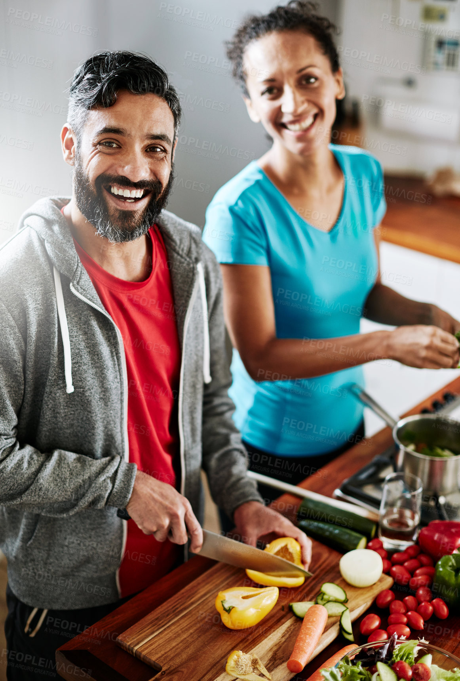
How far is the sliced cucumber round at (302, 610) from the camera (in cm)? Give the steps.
Endpoints: (288, 605), (314, 605)
Real size ~ 4.3 cm
Size in the image = 314 - 288 = 26 px
Focal length ~ 610 px
Distance from the camera = focal length * real size / size in the image = 610 * 4.3 / 26 = 100.9 cm
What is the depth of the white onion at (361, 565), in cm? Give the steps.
Endpoints: (339, 568), (382, 568)
Real size ~ 7.8 cm
Size in the image = 382 - 339 = 43 px
Distance from the camera = focal length * real size / size in the image = 610 * 7.8 / 43 = 110.7 cm
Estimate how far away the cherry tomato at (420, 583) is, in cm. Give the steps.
Endpoints: (408, 584), (431, 578)
Real size ~ 4.2 cm
Size in the image = sqrt((431 - 408)**2 + (584 - 578)**2) = 24 px
Distance from the camera = focal length * real size / size in the image = 610 * 4.2 / 24 = 106.8 cm
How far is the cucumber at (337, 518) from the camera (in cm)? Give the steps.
Endpoints: (298, 507), (376, 530)
Real size ~ 16.6 cm
Size in the image = sqrt((376 - 298)**2 + (530 - 507)**2) = 81 px
Distance from the camera = focal length * real size / size in the image = 610 * 16.6 / 81 = 125.0 cm
